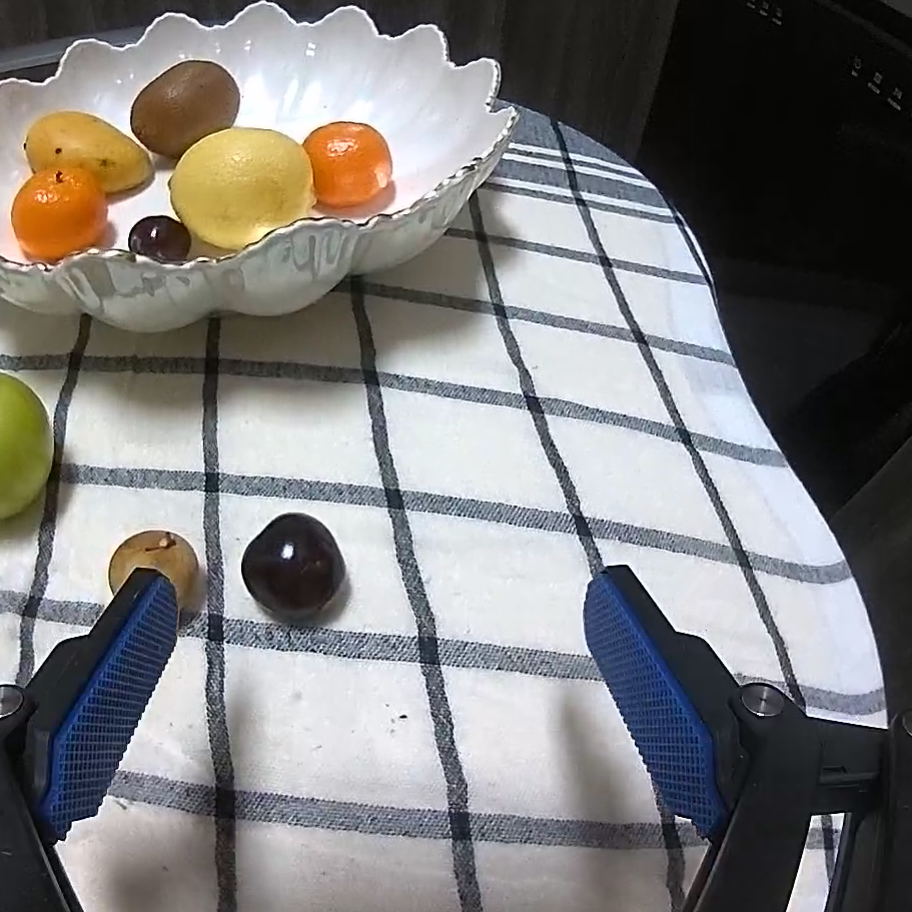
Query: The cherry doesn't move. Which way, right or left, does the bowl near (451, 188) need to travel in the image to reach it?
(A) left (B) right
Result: A
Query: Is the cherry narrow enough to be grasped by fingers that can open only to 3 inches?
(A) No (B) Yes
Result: B
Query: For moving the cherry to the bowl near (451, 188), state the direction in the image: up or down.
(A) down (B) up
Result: B
